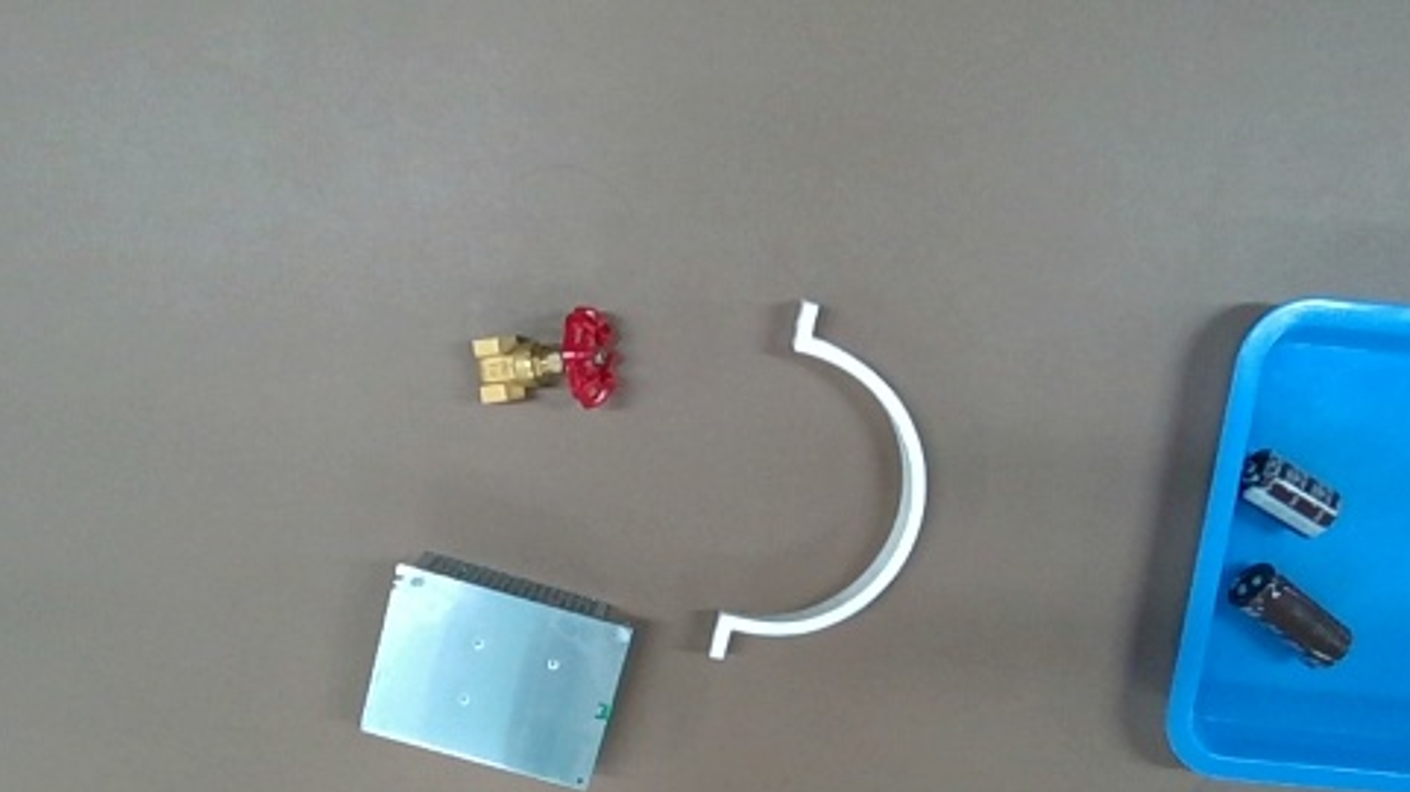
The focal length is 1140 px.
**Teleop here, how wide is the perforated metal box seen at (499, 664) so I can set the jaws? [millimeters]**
Roughly 128 millimeters

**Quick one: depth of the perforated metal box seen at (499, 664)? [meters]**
Roughly 0.61 meters

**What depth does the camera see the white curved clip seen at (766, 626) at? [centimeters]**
Roughly 62 centimeters

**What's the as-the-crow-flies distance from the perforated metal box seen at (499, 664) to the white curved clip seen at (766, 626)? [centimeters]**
Roughly 15 centimeters

